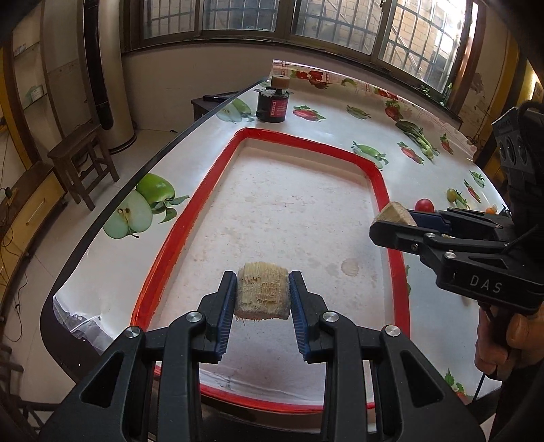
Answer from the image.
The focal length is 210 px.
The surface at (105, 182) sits 126.2 centimetres from the camera.
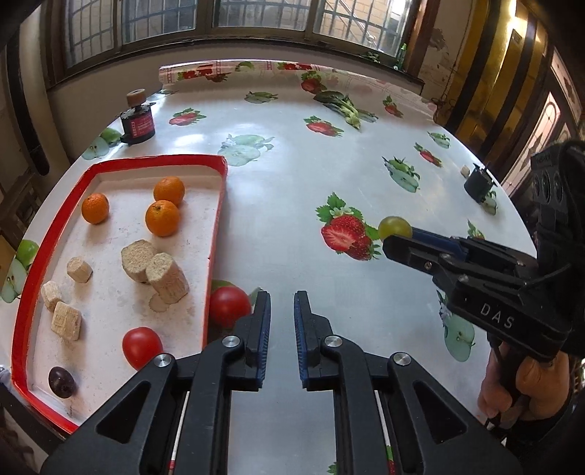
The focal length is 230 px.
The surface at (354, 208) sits 26.4 centimetres from the camera.
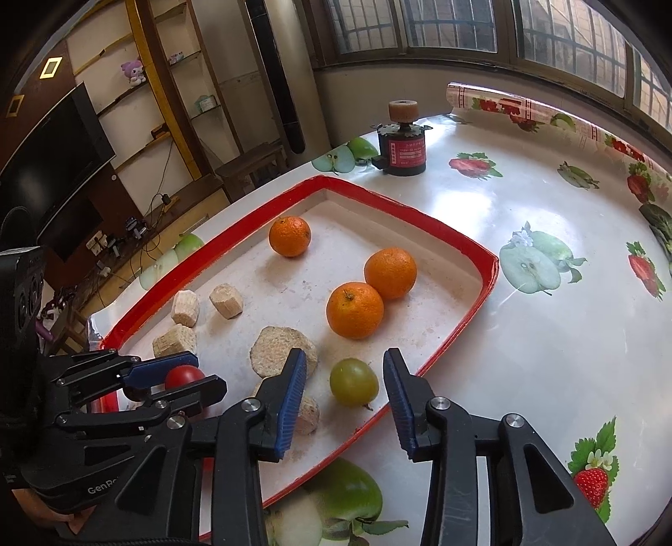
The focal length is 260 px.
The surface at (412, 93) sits 113.0 centimetres from the camera.
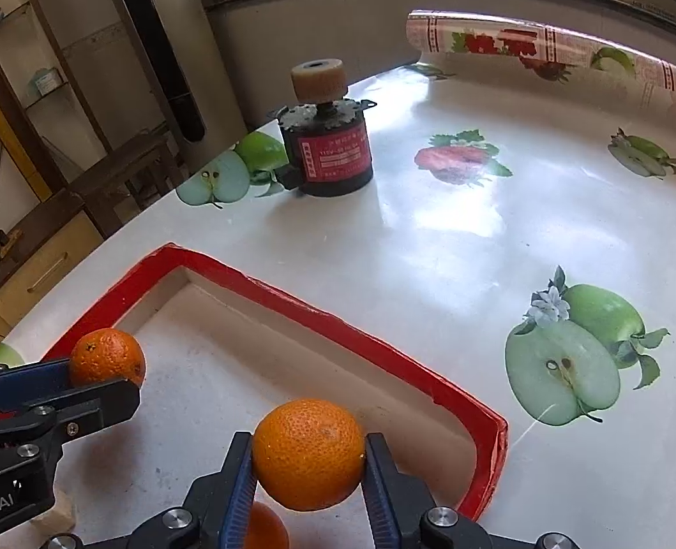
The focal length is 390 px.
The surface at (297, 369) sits 17.3 centimetres from the camera.
